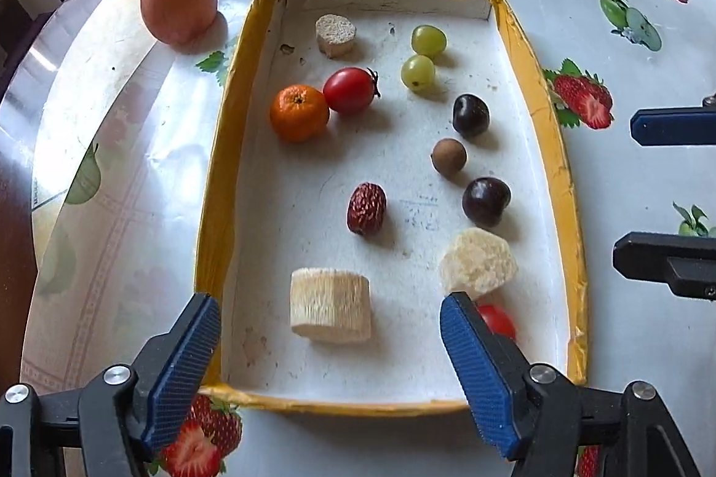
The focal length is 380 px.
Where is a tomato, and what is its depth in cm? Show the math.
Position in the image: (349, 90)
Opposite edges: (323, 93), (376, 88)
Size in the image = √((376 - 323)² + (93 - 88)²) = 53 px
Physical size ≈ 3.4 cm
Distance from the camera = focal length × physical size / size in the image = 380 × 3.4 / 53 = 24.4 cm
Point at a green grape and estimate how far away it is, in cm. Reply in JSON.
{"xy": [428, 40], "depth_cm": 25.2}
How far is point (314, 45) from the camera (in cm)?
27.4
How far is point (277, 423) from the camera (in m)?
0.176
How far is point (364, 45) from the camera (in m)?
0.274
